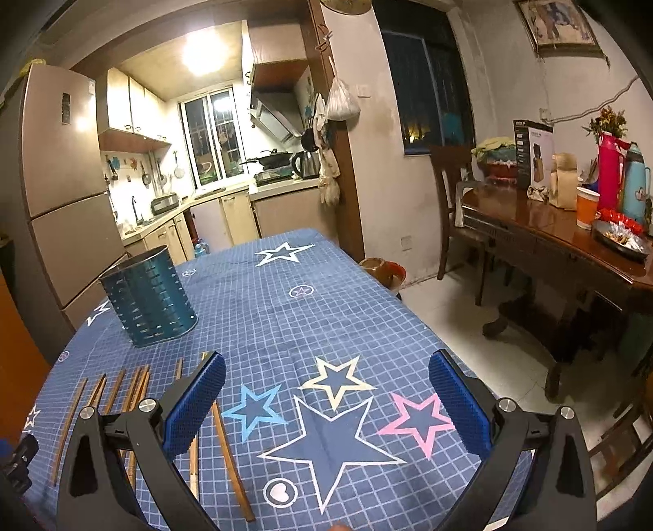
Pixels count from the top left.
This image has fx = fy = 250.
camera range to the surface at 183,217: 232.9 cm
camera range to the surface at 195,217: 270.5 cm
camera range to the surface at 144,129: 167.4 cm
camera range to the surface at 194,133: 271.4 cm
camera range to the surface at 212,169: 303.7 cm
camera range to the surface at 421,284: 174.7 cm
